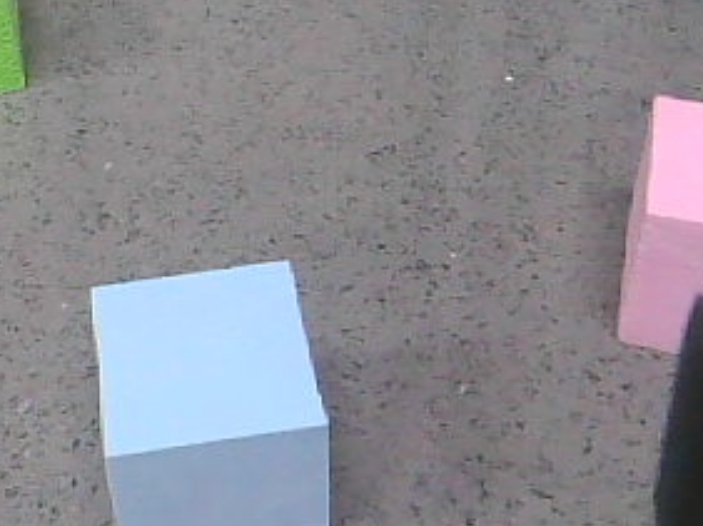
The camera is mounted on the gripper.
Compute the depth of the spot at pixel [260, 56] in camera coordinates.
Estimated at 536 mm.
Quick one: depth of the spot at pixel [233, 250]?
451 mm from the camera.
What's the depth to the spot at pixel [83, 130]?
Roughly 499 mm.
Which one is closer to the lens, the spot at pixel [123, 225] or the spot at pixel [699, 175], in this image?
The spot at pixel [699, 175] is nearer.
The spot at pixel [699, 175] from the spot at pixel [315, 265], distance?
It's about 135 mm.
How far back from the lens is the spot at pixel [415, 360]?
Roughly 417 mm.
Could you estimate how far the spot at pixel [315, 265] is from the camera?
Looks like 446 mm.
